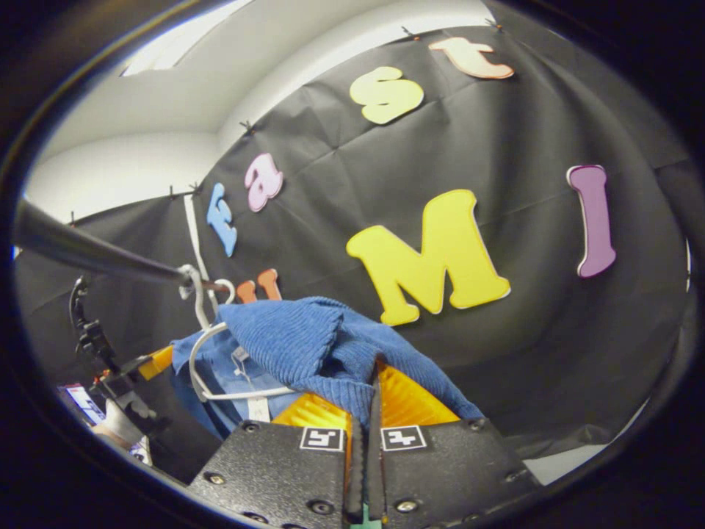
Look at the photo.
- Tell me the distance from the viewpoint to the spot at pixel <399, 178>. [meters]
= 0.543
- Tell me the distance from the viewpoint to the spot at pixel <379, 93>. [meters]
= 0.520
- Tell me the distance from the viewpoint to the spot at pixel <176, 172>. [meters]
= 1.405
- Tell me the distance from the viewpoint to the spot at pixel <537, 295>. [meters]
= 0.403
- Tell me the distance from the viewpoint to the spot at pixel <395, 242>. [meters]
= 0.565
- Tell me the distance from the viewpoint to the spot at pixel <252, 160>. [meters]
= 0.811
